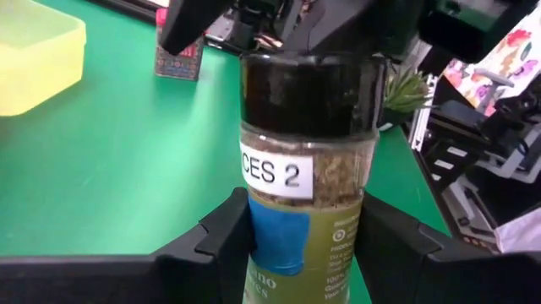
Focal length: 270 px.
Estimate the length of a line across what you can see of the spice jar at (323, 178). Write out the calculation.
True span ≈ 3.6 cm
Opposite edges: (245, 177), (367, 179)
Span in pixels = √((367 - 245)² + (179 - 177)²) = 122 px
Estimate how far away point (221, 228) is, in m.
0.07
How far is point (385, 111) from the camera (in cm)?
46.1
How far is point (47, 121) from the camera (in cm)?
27.5
